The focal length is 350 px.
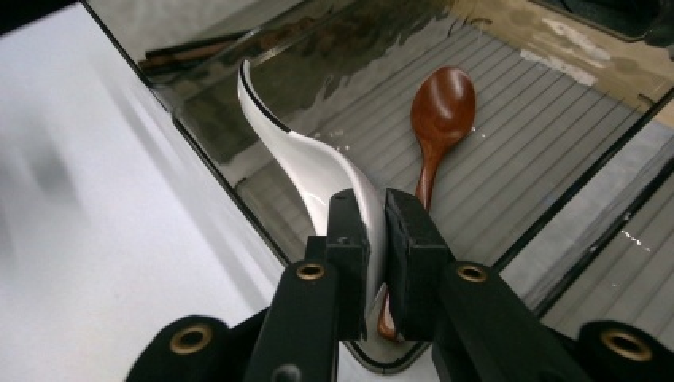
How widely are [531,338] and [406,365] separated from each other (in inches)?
5.13

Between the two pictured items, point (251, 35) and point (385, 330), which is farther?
point (251, 35)

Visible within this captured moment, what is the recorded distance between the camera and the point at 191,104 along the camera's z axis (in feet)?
0.617

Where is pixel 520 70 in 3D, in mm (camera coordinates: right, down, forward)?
(138, -90, 258)

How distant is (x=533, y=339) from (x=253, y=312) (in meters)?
0.163

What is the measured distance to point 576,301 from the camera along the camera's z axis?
0.568 ft

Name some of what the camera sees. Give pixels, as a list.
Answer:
- glossy white ceramic spoon (313, 172)

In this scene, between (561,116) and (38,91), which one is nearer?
(561,116)

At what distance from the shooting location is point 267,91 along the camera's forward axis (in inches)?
8.62

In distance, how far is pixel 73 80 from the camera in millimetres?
316

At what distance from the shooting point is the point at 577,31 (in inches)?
9.44

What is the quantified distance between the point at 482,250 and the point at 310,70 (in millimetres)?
155

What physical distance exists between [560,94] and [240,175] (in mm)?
231

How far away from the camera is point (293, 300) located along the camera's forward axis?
61 mm

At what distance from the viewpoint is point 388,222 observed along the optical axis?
0.095 metres

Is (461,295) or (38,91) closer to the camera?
(461,295)

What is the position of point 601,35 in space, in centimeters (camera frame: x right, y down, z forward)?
(17.8, -10.4, 23.1)

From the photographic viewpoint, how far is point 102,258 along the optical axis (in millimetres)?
219
